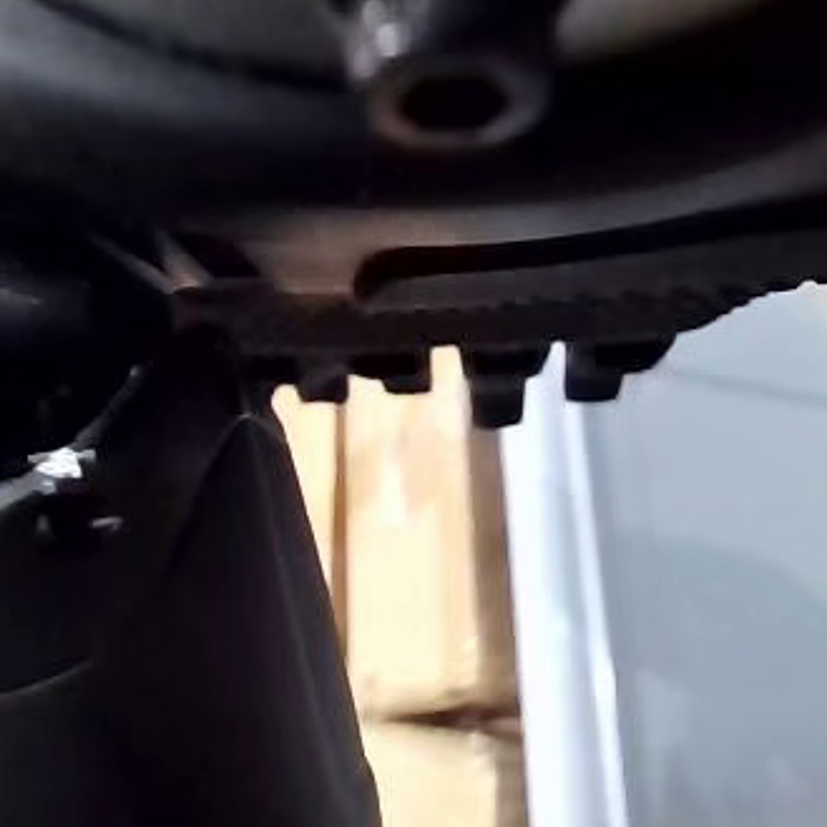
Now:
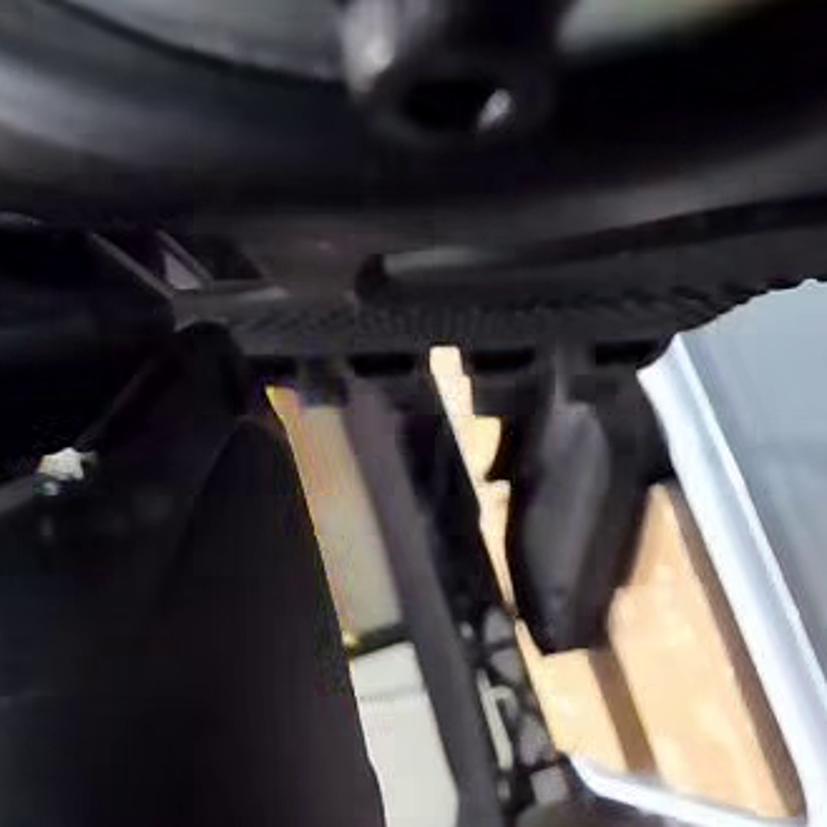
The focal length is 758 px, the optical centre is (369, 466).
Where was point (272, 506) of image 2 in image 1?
on the gripper
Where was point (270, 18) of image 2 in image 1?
moved
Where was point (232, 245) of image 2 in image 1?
on the gripper
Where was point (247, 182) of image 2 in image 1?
on the gripper
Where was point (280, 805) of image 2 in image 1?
on the gripper
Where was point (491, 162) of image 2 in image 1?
on the gripper
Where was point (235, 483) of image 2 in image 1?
on the gripper
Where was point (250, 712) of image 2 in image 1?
on the gripper
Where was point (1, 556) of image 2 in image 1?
on the gripper
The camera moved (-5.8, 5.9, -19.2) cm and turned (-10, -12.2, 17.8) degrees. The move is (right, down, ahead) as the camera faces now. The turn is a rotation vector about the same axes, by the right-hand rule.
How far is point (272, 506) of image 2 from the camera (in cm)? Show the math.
In image 1: it moves with the camera, so can't triangulate
Depth by eye ~ 7.2 cm
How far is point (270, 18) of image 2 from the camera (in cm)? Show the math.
In image 1: it moved, so can't triangulate
Depth by eye ~ 4.9 cm
